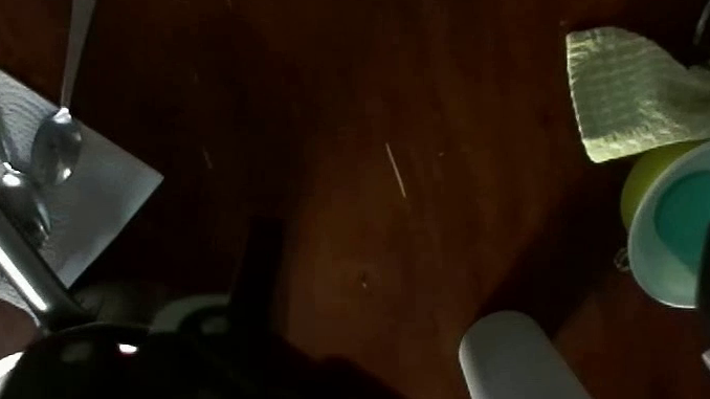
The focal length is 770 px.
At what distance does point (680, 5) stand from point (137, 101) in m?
0.38

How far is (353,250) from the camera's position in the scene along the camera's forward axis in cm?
57.9

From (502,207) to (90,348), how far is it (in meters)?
0.50

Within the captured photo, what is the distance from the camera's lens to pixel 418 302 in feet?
2.00

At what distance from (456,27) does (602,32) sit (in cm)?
10.3

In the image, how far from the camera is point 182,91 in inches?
19.97

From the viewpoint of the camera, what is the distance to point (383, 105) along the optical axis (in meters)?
0.53

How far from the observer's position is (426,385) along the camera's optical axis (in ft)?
2.12

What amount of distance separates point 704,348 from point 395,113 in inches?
14.25

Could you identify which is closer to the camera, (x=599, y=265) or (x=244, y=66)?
(x=244, y=66)

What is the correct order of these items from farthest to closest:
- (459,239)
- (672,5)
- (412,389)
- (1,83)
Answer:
(412,389) → (459,239) → (672,5) → (1,83)

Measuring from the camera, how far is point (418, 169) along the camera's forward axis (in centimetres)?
55.8

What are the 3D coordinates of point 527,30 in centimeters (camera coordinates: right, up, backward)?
(11.9, 11.6, -52.4)

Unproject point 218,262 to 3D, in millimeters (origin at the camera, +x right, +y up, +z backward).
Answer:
(-100, -46, -567)

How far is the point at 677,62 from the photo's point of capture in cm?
50.8

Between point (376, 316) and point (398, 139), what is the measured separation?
0.15 meters

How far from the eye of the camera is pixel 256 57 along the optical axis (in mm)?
504

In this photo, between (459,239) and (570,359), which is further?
(570,359)

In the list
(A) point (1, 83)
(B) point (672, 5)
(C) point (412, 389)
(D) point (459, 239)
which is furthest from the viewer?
(C) point (412, 389)

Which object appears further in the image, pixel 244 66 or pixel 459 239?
pixel 459 239

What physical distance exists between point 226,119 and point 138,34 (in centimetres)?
8.0

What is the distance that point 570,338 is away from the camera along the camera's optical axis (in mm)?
648

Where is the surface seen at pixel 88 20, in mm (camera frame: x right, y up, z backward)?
(-167, 113, -478)
